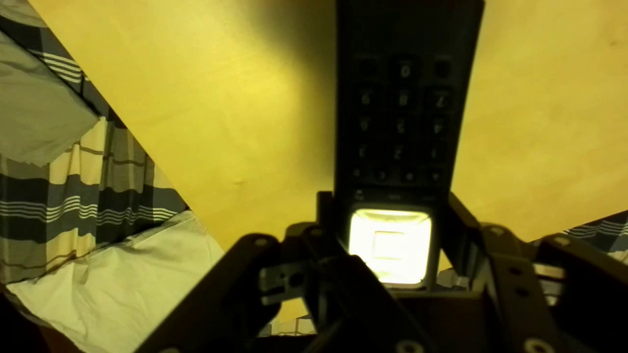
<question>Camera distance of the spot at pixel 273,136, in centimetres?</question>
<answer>Estimated at 26.8 cm.</answer>
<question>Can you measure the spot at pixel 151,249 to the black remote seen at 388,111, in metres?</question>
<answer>The distance is about 0.812 m.</answer>
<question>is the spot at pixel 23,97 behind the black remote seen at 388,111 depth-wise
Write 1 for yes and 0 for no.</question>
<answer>1</answer>
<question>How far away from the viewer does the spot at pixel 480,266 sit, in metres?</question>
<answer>Roughly 0.113 m.</answer>
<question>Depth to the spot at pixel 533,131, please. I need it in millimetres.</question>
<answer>About 289 mm from the camera.</answer>
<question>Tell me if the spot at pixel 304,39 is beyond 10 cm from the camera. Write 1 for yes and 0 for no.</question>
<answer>1</answer>
